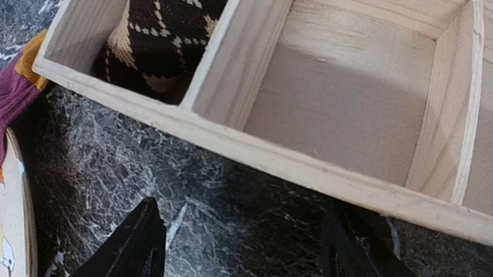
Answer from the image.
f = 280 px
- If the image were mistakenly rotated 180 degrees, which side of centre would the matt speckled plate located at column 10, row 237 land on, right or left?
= right
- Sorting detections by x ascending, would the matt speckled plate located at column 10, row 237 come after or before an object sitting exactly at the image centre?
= before
